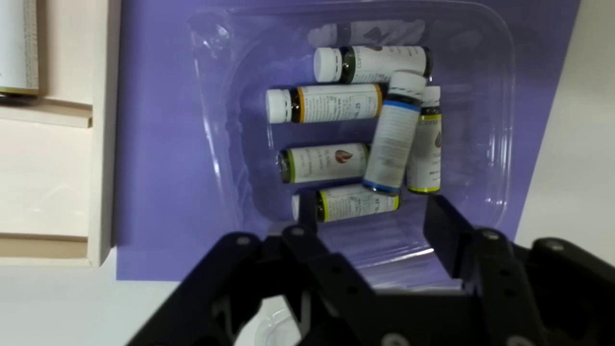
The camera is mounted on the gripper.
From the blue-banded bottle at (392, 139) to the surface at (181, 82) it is five inches.
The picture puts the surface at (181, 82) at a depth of nine inches.
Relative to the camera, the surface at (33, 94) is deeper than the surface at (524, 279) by four inches.
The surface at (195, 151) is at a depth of nine inches.
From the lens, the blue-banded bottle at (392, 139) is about nine inches away.
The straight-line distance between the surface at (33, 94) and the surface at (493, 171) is thirteen inches.
